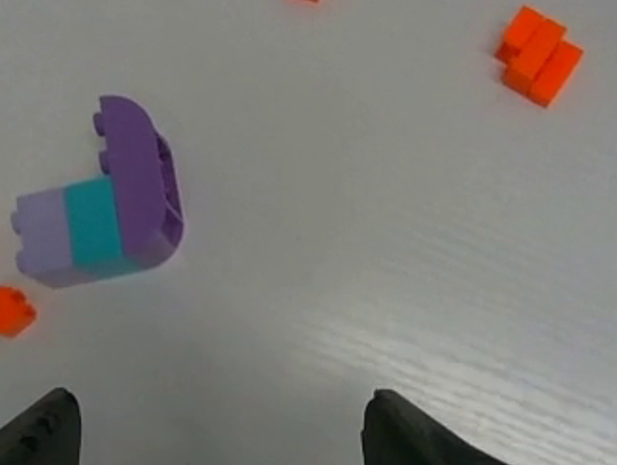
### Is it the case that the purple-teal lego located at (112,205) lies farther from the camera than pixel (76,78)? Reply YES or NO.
NO

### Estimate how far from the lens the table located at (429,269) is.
11.4 inches

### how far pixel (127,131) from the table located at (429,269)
4.9 inches

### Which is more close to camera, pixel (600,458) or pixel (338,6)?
Pixel (600,458)

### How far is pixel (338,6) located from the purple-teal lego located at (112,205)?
4.9 inches

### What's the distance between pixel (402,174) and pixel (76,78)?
5.6 inches

